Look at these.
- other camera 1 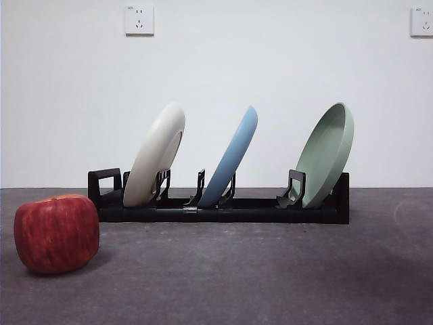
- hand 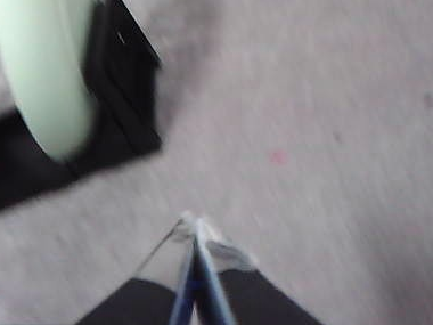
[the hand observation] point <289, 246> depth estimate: 10.8 inches
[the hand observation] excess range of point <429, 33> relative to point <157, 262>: 8.9 inches
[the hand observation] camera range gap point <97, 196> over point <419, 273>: 5.2 inches
